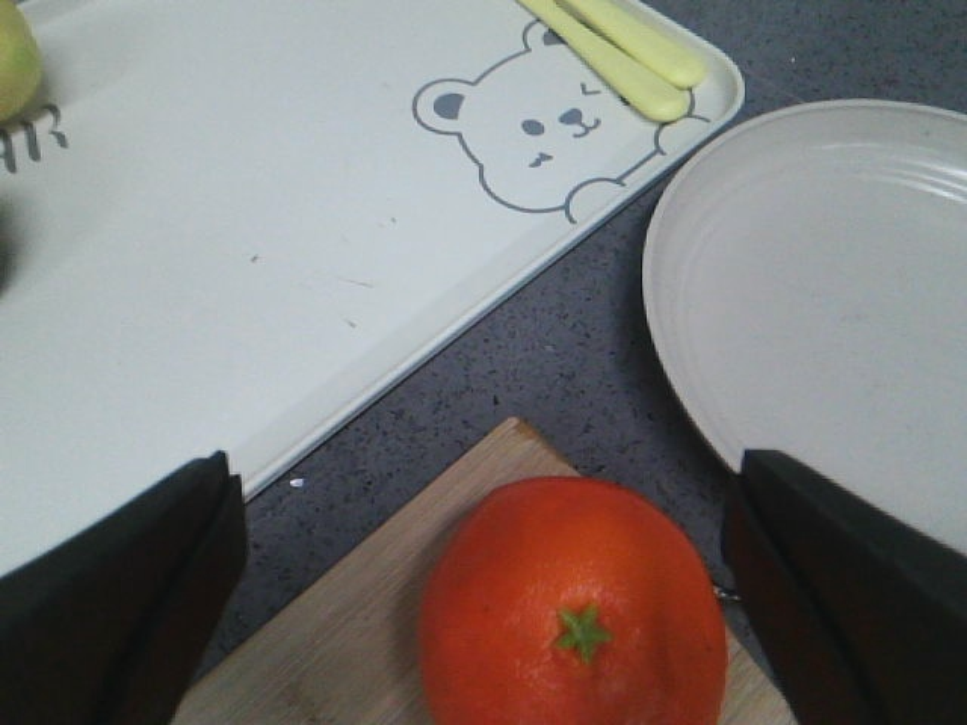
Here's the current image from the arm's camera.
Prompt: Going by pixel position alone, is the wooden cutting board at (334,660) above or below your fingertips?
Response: below

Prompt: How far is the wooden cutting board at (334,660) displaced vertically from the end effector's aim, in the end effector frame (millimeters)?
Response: down: 80 millimetres

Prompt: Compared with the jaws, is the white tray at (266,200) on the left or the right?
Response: left

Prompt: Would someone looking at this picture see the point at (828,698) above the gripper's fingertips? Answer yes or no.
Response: no

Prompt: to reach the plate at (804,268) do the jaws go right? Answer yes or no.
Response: yes

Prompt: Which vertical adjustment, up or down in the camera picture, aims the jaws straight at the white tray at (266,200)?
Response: up

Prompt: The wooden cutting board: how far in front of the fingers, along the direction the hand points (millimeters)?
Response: about 59 millimetres

